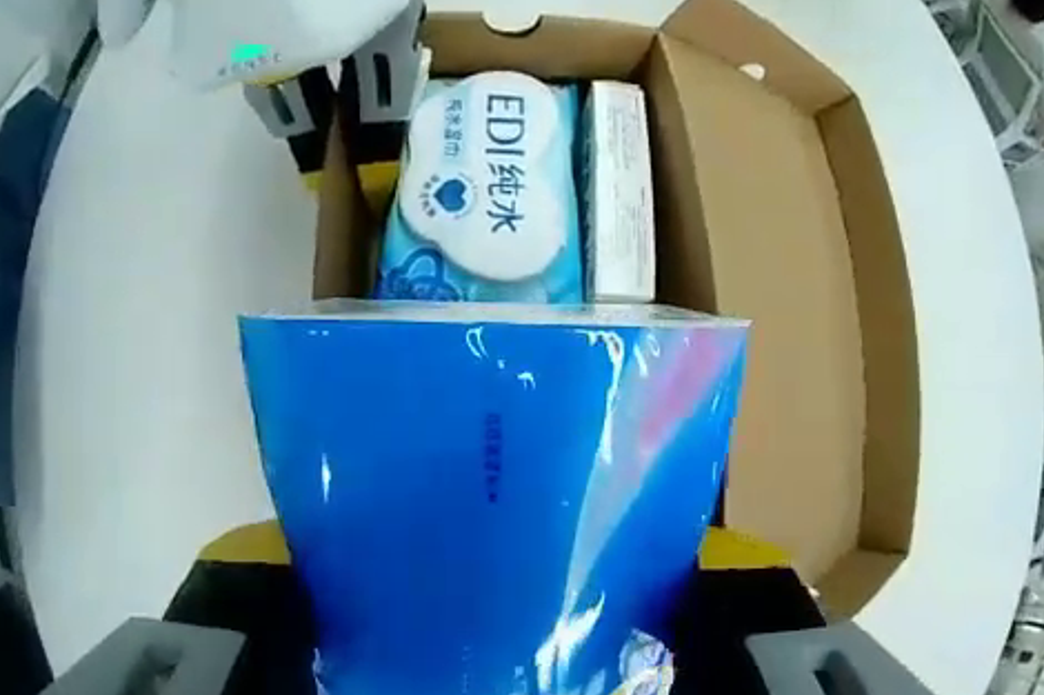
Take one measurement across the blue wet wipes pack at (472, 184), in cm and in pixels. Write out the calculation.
Real span ≈ 8.2 cm
Edges: (399, 182), (576, 189)
Apparent span = √((576 − 399)² + (189 − 182)²) = 177 px
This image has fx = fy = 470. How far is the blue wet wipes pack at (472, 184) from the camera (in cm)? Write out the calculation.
Distance from the camera = focal length × real span ÷ apparent span = 470 × 8.2 ÷ 177 = 21.8 cm
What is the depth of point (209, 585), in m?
0.068
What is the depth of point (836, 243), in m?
0.214
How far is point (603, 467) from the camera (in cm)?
7.3
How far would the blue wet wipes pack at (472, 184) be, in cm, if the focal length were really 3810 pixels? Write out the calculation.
Distance from the camera = focal length × real span ÷ apparent span = 3810 × 8.2 ÷ 177 = 176.5 cm
